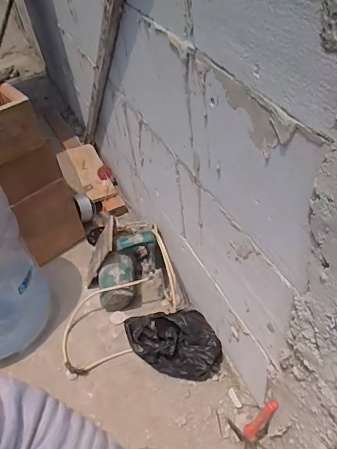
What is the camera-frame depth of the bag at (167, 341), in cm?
83.8
